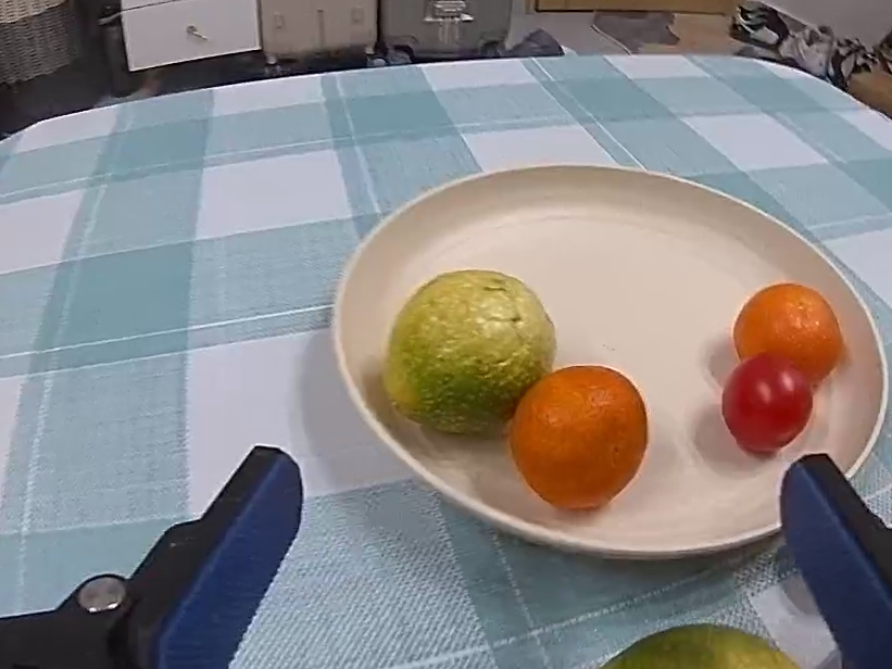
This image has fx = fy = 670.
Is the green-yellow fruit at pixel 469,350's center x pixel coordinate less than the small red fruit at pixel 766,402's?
Yes.
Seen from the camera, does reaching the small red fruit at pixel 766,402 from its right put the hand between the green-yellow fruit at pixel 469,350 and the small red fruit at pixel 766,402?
No.
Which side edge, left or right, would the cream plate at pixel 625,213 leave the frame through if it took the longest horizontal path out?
Left.
